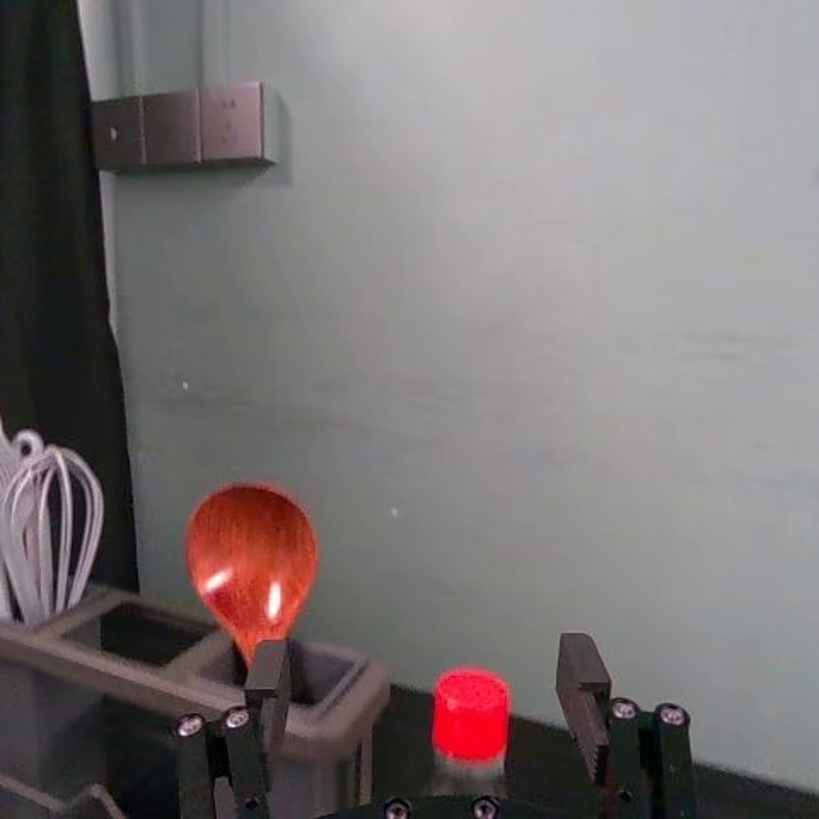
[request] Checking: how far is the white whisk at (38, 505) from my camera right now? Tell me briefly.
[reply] Around 34.5 centimeters.
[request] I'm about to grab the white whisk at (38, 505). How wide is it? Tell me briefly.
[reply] The white whisk at (38, 505): about 4.9 centimeters.
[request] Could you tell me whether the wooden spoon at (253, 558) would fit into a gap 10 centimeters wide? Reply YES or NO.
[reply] YES
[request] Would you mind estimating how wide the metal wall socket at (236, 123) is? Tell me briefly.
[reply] Maybe 8.5 centimeters.
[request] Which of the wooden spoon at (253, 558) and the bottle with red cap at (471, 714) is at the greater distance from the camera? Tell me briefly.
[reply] That's the wooden spoon.
